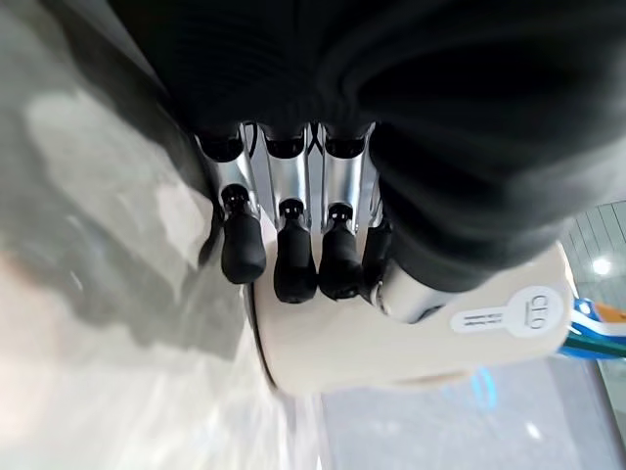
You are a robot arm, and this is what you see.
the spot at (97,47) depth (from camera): 5.8 cm
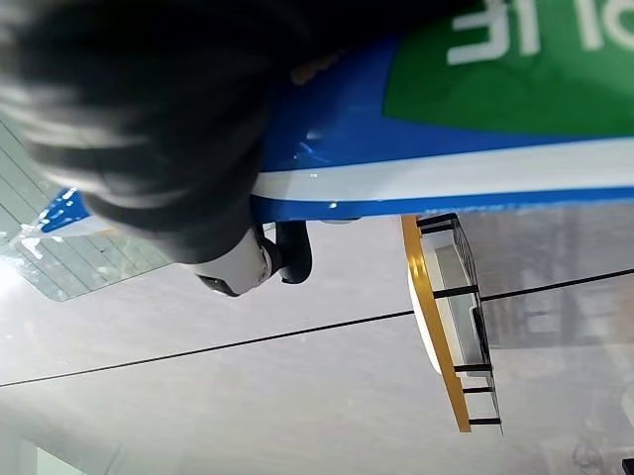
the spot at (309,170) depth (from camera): 8.7 cm
